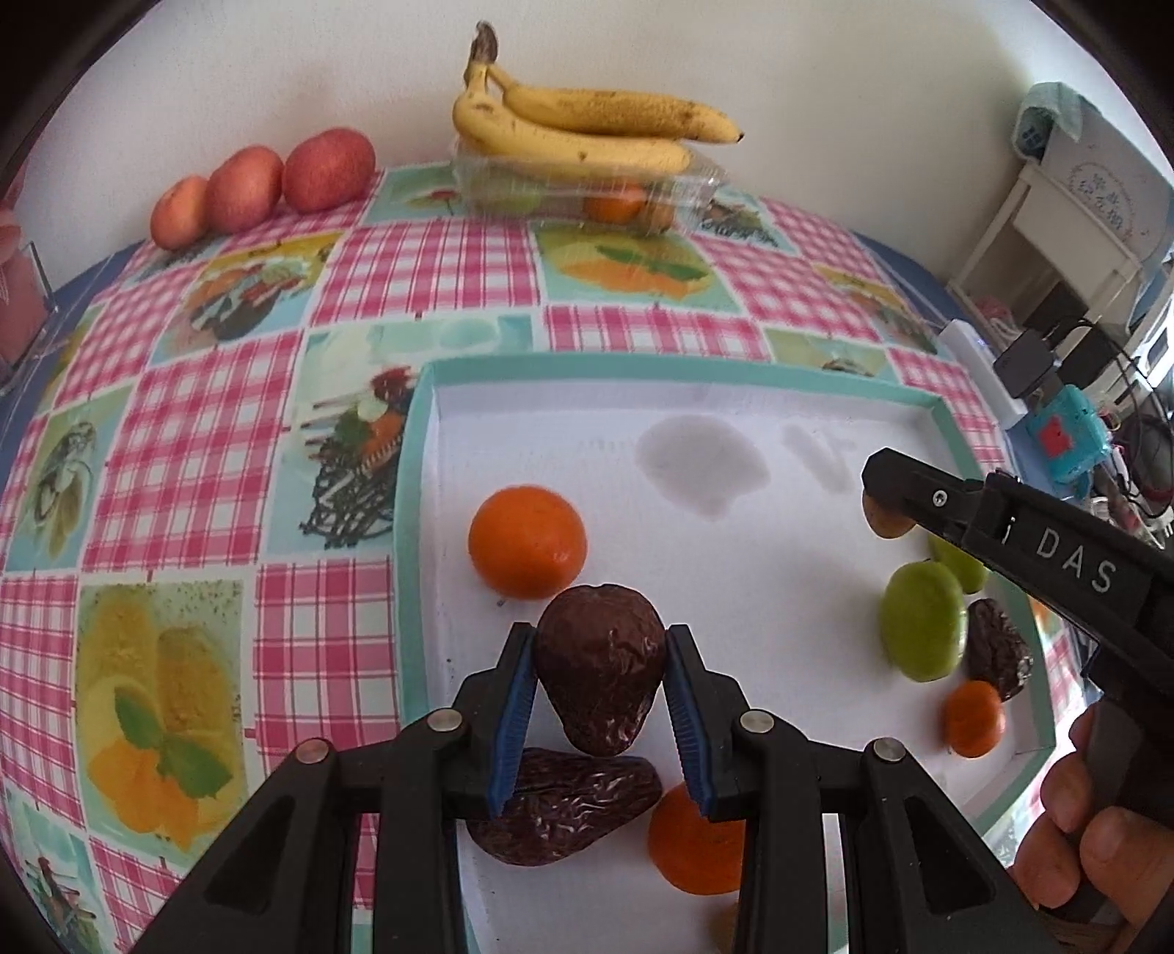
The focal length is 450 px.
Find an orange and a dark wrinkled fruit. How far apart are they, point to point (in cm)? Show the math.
Orange: pixel (527, 538), depth ~ 12.6 cm
Dark wrinkled fruit: pixel (569, 800), depth ~ 9.7 cm
Gap in the image plane ~ 6.6 cm
Depth gap = 12.6 - 9.7 = 2.9 cm
Total distance = sqrt(gap in the image plane**2 + depth gap**2) = sqrt(6.6**2 + 2.9**2) = 7.2 cm
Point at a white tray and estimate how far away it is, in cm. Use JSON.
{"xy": [776, 584], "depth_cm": 16.6}
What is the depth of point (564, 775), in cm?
10.3
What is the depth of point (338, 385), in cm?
17.3
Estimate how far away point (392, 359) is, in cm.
18.3
